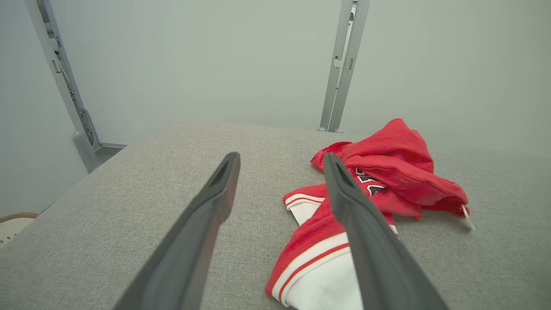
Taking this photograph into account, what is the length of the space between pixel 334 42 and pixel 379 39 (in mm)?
139

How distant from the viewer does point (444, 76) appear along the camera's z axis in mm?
688

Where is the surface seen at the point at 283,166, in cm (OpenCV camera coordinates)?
(1.6, 3.0, 35.0)

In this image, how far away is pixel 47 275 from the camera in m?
0.193

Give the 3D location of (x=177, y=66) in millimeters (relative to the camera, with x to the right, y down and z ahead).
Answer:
(-347, -293, 747)

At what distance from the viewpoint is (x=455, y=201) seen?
0.812 ft

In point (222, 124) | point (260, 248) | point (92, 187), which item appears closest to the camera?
point (260, 248)

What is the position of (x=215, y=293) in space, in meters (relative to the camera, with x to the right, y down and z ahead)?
(-0.055, 0.135, 0.191)

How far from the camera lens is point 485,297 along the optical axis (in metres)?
0.194

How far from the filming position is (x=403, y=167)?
0.228m

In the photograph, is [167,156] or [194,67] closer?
[167,156]

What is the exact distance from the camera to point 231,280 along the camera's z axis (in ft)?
0.657

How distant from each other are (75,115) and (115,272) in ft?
2.296

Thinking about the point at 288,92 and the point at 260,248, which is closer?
the point at 260,248

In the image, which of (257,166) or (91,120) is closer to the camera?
(257,166)

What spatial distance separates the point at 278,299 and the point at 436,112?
0.860 metres

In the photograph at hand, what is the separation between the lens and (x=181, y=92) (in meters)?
0.795

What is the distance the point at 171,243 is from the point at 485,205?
0.423 m

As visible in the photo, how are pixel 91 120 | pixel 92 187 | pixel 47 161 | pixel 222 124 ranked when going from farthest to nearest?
pixel 91 120, pixel 47 161, pixel 222 124, pixel 92 187

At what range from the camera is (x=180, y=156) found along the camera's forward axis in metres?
0.367

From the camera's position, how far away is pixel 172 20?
674 millimetres

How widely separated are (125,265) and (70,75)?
0.956 meters

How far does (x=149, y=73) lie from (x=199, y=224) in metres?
0.877
